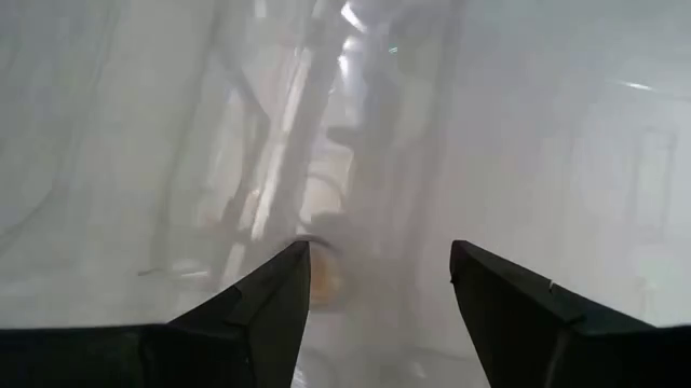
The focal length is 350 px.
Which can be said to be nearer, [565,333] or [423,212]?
[565,333]

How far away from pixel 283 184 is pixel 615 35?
0.300 metres

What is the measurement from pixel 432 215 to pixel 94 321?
0.245m

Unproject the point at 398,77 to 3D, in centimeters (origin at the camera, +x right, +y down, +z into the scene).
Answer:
(3.6, -9.1, 27.1)

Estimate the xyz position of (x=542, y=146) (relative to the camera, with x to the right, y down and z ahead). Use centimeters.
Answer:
(14.9, -3.8, 27.3)

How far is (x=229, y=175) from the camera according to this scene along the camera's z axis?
25.2 cm

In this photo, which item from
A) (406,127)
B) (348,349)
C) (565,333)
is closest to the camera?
(565,333)

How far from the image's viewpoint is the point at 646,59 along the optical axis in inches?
11.37

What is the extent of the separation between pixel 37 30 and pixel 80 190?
0.403 feet

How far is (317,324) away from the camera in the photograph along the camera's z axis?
0.244m

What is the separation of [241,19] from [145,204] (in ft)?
0.506

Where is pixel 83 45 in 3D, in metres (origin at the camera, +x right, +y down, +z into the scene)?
(-0.197, -0.109, 0.254)

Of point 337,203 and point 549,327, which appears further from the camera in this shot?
point 337,203

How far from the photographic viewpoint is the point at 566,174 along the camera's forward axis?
27.2 centimetres

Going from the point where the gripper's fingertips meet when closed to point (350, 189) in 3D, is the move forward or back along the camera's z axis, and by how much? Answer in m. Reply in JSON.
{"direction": "forward", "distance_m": 0.149}

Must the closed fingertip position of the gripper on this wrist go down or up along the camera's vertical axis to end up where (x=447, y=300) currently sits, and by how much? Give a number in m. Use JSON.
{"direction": "down", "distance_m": 0.058}

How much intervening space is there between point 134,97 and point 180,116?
1.43 inches

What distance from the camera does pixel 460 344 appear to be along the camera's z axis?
0.823 feet

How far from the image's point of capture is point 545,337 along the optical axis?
0.206 ft

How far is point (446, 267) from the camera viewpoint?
256 mm

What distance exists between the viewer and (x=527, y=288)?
7.3 cm

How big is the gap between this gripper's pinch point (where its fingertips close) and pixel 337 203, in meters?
0.149

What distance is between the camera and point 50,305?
233 mm

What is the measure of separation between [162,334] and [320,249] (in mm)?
216

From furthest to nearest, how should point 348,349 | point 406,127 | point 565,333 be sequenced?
point 406,127
point 348,349
point 565,333

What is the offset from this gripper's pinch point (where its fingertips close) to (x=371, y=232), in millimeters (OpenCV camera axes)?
(4, 9, 146)

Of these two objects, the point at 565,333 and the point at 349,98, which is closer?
the point at 565,333
